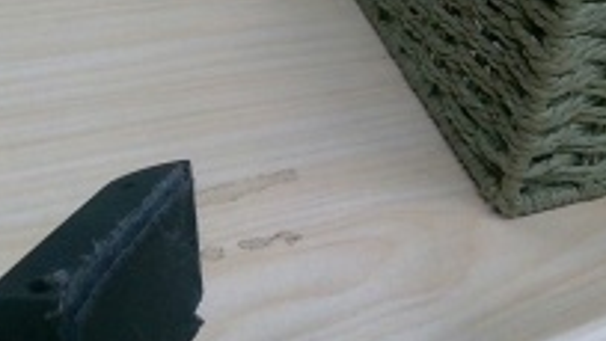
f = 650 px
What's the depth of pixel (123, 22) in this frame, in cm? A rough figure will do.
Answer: 30
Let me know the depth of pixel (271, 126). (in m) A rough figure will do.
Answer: 0.25
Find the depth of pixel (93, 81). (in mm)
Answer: 271
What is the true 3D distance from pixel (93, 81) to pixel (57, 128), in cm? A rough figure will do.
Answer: 3
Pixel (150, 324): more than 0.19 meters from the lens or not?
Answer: no
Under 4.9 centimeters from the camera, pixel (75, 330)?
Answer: no
